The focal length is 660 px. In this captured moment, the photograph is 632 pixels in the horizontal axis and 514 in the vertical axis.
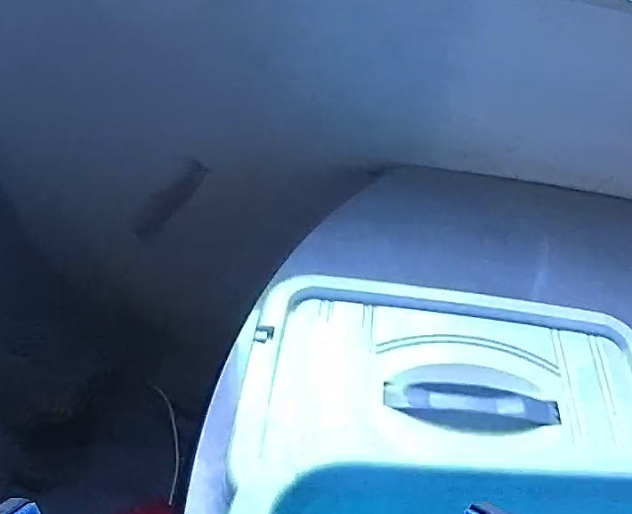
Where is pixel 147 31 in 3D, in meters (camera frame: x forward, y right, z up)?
(0.713, -0.186, 0.261)

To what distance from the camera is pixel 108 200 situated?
84.4 cm

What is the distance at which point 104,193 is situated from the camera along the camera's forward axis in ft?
2.75

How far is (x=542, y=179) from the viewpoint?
31.22 inches

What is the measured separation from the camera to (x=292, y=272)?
0.63 meters

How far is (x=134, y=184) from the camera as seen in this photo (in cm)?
82.8

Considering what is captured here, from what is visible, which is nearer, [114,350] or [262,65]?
[262,65]

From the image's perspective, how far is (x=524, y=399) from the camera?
479 millimetres

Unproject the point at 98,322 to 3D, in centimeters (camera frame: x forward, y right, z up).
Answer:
(84.9, -28.9, -8.5)

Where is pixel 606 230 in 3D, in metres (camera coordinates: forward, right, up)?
(0.722, 0.338, 0.038)

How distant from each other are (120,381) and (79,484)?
0.17 metres

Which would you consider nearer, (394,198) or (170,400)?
(394,198)

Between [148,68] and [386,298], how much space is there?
40.1 centimetres

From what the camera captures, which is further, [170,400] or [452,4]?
[170,400]

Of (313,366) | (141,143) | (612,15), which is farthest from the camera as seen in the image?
(141,143)

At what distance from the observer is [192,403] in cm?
86.4

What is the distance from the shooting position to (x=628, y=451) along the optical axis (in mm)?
437

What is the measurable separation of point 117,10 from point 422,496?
64.9 centimetres

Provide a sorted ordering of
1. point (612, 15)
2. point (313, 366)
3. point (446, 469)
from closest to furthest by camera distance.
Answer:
point (446, 469) → point (313, 366) → point (612, 15)

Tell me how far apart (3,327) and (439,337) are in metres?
0.49

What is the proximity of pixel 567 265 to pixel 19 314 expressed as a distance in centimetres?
61.4

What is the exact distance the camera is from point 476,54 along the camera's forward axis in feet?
2.33

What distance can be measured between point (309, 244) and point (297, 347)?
6.36 inches
